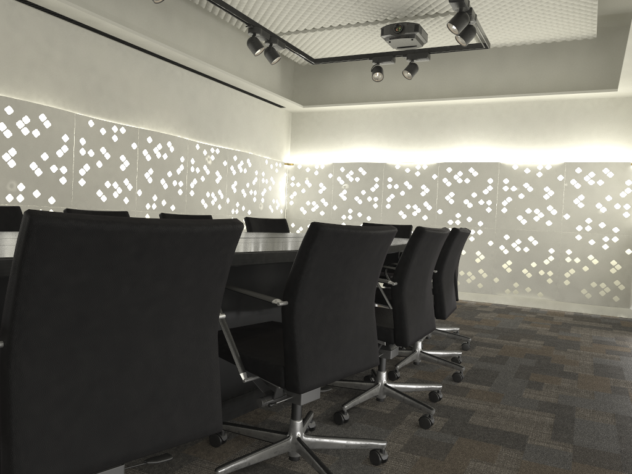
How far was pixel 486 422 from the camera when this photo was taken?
2.15 m

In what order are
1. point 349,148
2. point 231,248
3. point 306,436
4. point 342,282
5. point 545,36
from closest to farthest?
point 231,248, point 342,282, point 306,436, point 545,36, point 349,148

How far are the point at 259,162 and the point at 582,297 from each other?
3.45 meters

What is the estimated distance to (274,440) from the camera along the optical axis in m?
1.70

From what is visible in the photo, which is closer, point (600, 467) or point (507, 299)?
point (600, 467)

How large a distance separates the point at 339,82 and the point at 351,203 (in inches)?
56.2

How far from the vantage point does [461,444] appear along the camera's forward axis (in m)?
1.92

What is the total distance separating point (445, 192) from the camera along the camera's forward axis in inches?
221

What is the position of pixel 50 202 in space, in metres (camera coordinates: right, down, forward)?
(-1.80, -0.23, 3.71)

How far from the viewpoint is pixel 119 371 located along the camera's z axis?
962mm

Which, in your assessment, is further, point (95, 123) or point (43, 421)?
point (95, 123)

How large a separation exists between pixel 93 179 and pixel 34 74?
2.56 ft

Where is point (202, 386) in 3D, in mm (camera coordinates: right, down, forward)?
(-231, 303, 1108)

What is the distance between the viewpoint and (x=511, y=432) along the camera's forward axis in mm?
2046

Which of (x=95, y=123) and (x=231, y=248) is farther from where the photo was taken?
(x=95, y=123)

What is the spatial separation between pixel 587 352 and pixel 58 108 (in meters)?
3.85

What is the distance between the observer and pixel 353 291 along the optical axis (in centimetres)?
157

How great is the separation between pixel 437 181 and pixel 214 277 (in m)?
4.82

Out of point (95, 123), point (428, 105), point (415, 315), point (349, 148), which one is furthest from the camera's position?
point (349, 148)

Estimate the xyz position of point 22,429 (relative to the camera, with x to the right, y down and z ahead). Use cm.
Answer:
(-46, 30, 86)

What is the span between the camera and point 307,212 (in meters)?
6.30

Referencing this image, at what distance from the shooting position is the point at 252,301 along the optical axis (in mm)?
2112

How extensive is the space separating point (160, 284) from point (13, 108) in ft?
9.76
